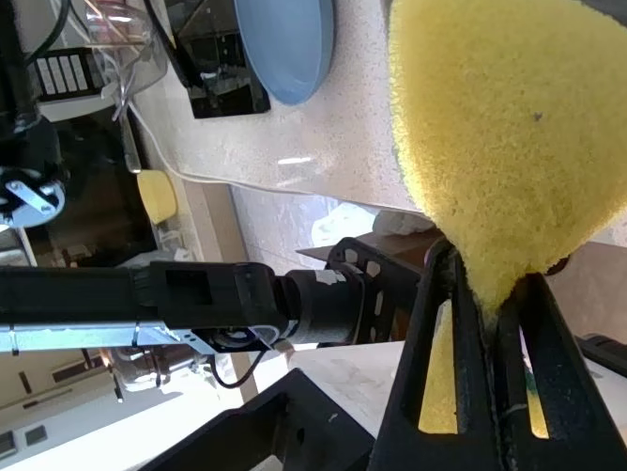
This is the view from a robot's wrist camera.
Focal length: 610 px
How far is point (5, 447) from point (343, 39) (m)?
3.51 m
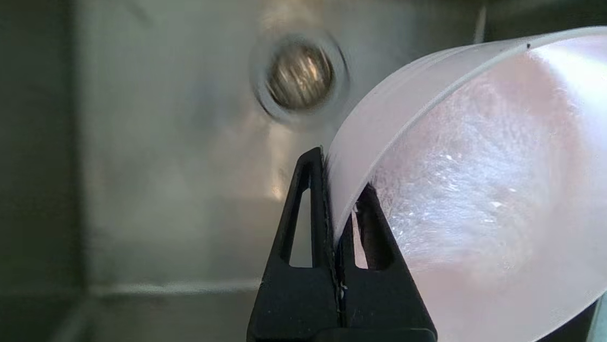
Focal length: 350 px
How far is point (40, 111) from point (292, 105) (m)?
0.26 m
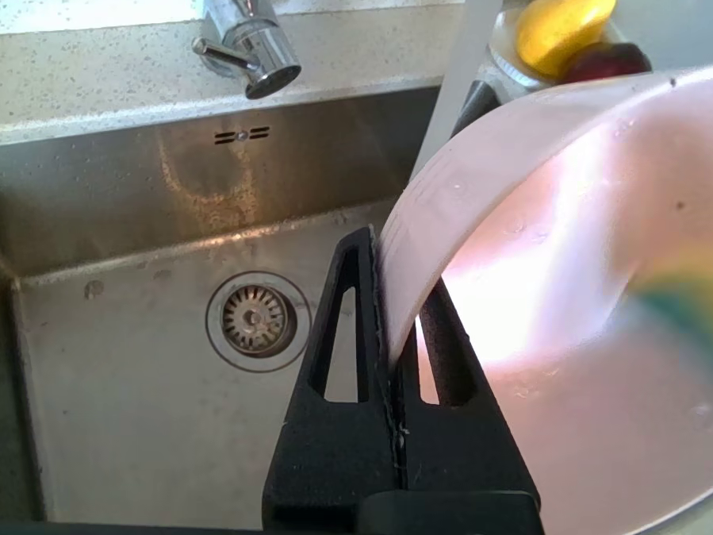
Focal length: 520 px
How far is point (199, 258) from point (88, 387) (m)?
0.18 m
